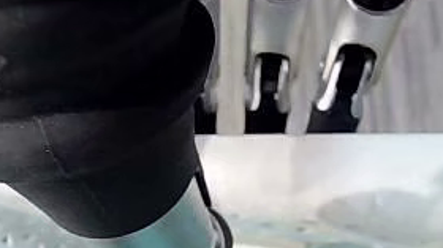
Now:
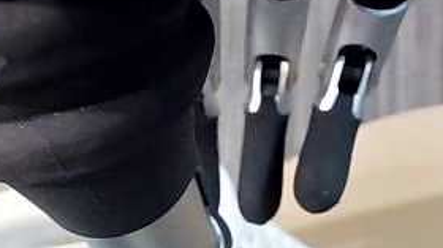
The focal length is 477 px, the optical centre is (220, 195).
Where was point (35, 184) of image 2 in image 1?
on the gripper
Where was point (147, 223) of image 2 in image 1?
on the gripper
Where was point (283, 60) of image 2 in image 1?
on the gripper
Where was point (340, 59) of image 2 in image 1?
on the gripper
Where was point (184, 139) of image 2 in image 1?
on the gripper
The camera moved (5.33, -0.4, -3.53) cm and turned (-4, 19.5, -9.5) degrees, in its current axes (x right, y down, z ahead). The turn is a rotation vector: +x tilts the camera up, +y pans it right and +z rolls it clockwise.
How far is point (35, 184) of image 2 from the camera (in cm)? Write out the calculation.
In image 1: it moves with the camera, so can't triangulate
Depth ~ 6.2 cm
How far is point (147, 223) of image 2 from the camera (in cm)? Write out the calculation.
In image 1: it moves with the camera, so can't triangulate
Depth ~ 7.6 cm
